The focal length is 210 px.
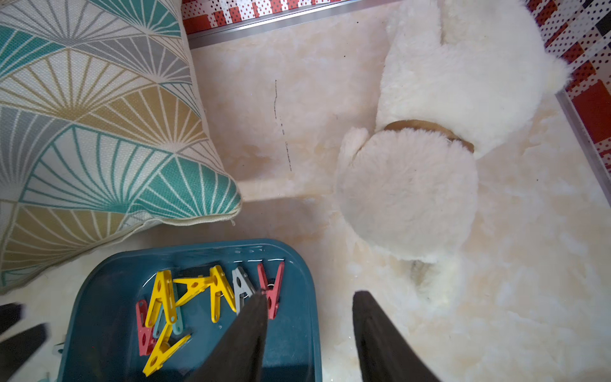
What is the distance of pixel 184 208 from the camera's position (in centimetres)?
19.3

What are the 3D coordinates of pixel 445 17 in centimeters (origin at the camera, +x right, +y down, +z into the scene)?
(12.8, -14.8, 19.8)

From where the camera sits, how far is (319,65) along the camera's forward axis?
33.9 cm

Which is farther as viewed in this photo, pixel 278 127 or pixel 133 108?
pixel 278 127

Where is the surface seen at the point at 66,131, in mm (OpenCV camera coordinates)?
(-190, -41, 168)

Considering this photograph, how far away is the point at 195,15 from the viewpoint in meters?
0.403

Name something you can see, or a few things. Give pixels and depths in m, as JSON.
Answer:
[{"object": "fluffy white plush toy", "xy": [430, 132], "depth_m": 0.175}]

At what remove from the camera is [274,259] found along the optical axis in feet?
0.855

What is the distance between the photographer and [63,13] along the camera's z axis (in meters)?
0.206

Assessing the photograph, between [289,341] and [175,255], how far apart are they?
0.157 meters

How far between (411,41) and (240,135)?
239 mm

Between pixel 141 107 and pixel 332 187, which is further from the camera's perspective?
pixel 332 187

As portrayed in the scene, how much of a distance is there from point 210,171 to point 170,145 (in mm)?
38

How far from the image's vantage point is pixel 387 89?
20.4cm

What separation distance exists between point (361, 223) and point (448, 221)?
0.065m

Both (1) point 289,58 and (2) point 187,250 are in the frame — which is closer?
(2) point 187,250

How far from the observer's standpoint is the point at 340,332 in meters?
0.234

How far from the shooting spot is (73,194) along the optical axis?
17.6 centimetres
